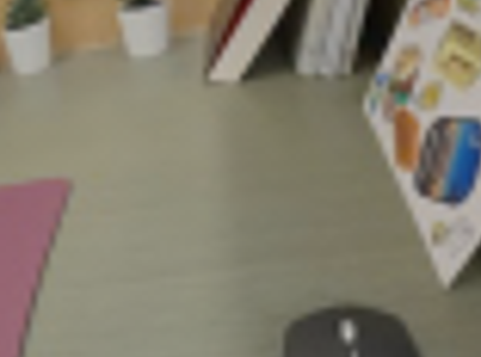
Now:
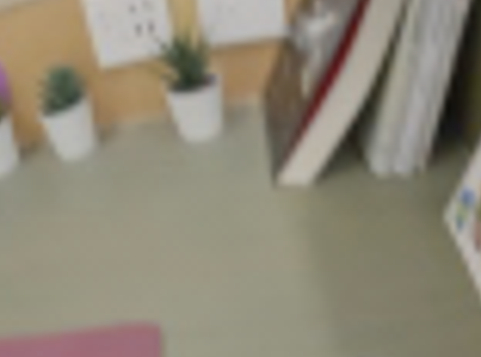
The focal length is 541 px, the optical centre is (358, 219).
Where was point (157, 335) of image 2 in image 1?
[67, 186]
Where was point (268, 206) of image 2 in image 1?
[196, 99]
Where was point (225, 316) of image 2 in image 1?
[133, 173]
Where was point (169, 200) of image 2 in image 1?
[106, 96]
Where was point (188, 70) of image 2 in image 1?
out of view
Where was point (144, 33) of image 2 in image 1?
out of view
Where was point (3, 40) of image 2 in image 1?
out of view
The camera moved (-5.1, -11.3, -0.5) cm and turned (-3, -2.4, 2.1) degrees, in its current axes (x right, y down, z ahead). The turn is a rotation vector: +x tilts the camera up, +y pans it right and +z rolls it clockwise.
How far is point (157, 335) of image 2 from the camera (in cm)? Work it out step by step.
Match in image 1: (67, 186)
Lens distortion: too large to triangulate
Depth by eye ≈ 35.0 cm
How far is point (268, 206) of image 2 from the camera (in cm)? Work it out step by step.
Match in image 1: (196, 99)
Lens distortion: too large to triangulate
Depth by eye ≈ 45.6 cm
